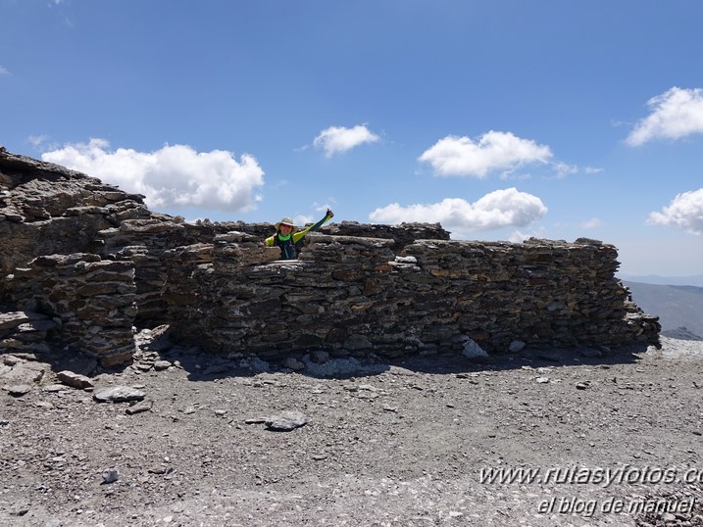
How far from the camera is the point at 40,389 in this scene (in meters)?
6.51

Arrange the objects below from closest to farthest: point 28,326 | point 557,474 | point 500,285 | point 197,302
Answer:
point 557,474 < point 28,326 < point 197,302 < point 500,285

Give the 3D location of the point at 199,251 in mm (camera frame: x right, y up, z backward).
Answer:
(-3571, 283, -9690)

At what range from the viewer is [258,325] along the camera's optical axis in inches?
349

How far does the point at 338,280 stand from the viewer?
9.71 metres

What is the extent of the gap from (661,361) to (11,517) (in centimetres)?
1466

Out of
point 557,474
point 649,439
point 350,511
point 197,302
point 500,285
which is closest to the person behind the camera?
point 350,511

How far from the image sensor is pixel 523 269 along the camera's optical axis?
11843 millimetres

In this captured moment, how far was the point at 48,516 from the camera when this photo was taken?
4.18m

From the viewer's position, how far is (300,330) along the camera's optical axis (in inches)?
364

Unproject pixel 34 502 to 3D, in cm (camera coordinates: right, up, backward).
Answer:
(-332, -251, -438)

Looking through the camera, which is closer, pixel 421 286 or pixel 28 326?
pixel 28 326

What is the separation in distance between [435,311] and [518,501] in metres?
6.02

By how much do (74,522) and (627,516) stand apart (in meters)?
6.05

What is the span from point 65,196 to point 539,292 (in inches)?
611

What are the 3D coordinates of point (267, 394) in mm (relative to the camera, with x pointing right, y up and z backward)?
(-1497, -2345, -7291)

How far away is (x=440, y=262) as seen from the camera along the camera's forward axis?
1069 cm

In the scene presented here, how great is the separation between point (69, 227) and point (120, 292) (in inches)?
240

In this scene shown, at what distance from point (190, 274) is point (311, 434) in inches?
213

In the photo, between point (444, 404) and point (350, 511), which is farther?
point (444, 404)

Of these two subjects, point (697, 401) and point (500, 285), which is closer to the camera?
point (697, 401)

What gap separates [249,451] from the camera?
5.55 m

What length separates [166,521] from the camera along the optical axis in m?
4.17
